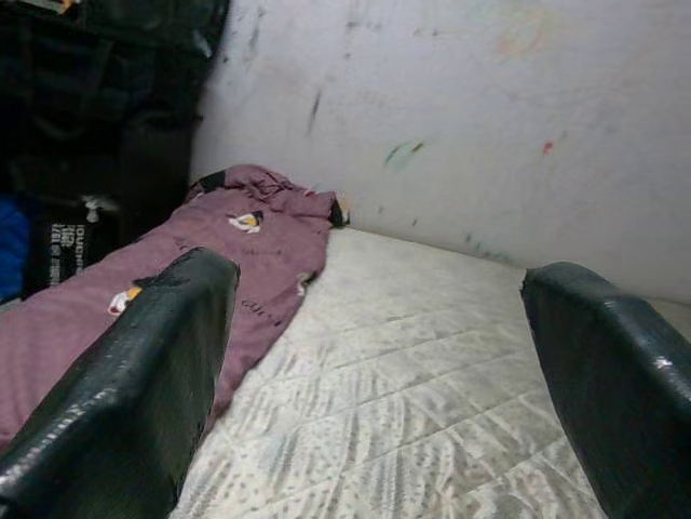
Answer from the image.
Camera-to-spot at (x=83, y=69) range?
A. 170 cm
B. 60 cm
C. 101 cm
C.
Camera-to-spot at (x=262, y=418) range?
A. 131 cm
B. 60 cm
B.
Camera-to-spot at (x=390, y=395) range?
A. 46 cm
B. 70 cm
B.
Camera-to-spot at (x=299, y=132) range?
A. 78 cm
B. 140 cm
B.
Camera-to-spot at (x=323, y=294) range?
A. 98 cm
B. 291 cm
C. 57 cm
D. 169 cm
A.
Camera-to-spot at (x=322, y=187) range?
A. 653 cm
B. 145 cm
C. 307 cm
B.
